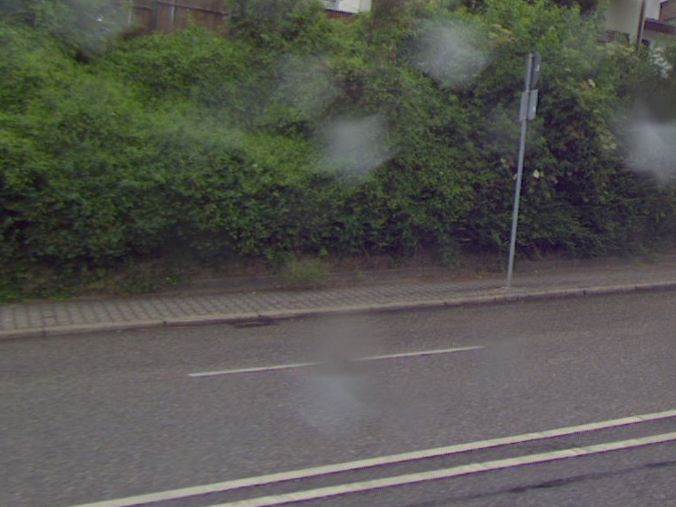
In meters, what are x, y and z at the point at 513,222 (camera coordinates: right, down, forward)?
(3.05, -0.51, 15.07)

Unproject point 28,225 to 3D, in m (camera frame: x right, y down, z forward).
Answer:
(-3.87, -0.37, 12.30)

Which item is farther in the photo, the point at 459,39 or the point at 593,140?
the point at 459,39

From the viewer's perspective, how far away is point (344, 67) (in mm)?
13713

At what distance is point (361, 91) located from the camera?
13781 mm

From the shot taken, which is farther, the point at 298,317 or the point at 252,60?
the point at 252,60

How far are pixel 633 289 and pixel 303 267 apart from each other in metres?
5.12

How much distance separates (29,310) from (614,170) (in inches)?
397

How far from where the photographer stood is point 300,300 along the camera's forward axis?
1185cm

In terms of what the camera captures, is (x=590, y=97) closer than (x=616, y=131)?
Yes

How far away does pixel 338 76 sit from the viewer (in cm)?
1382

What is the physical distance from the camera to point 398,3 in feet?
47.3

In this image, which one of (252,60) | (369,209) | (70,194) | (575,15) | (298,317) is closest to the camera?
(298,317)

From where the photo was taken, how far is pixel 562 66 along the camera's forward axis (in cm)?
1501

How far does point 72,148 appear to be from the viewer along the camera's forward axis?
40.9 ft

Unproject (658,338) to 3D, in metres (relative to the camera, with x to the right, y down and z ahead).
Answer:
(3.36, 0.87, 8.86)

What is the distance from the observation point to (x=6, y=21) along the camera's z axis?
1340 cm

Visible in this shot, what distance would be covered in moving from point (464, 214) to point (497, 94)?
240 centimetres

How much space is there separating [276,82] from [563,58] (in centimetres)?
509

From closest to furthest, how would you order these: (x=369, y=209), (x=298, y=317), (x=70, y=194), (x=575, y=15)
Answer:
(x=298, y=317), (x=70, y=194), (x=369, y=209), (x=575, y=15)

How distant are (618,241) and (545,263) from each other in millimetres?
1930

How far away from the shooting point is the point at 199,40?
1539 cm

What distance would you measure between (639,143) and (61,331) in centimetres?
1033
